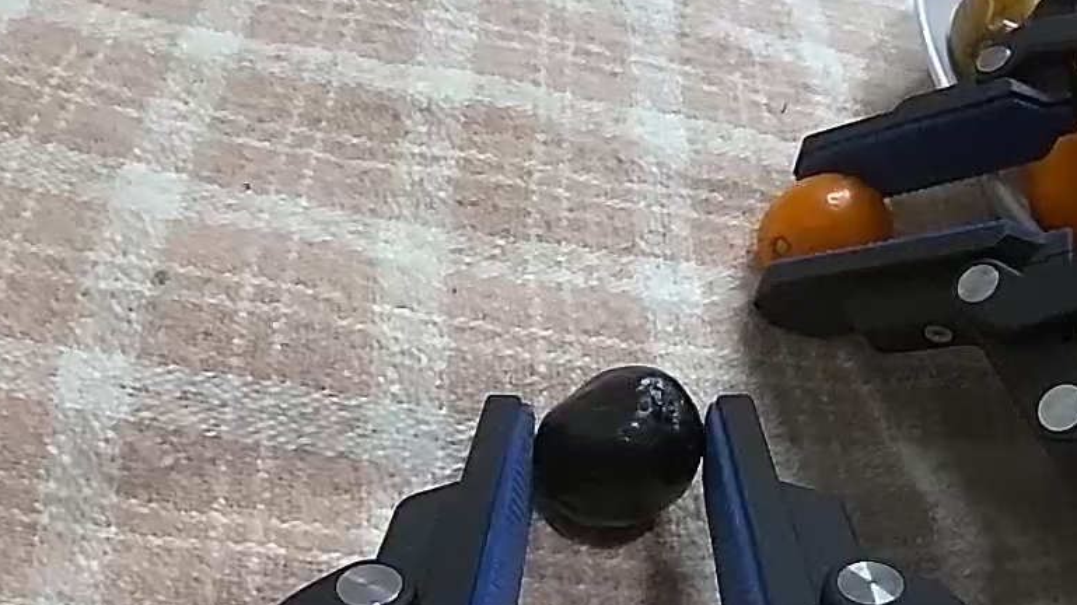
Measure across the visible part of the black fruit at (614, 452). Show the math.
Physical span: about 2.2 cm
Edge pixels: (562, 400), (668, 506)
Span in pixels = sqrt((668 - 562)^2 + (506 - 400)^2) = 150 px
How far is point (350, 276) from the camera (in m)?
0.139
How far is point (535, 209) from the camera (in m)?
0.162
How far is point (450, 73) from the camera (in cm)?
17.7
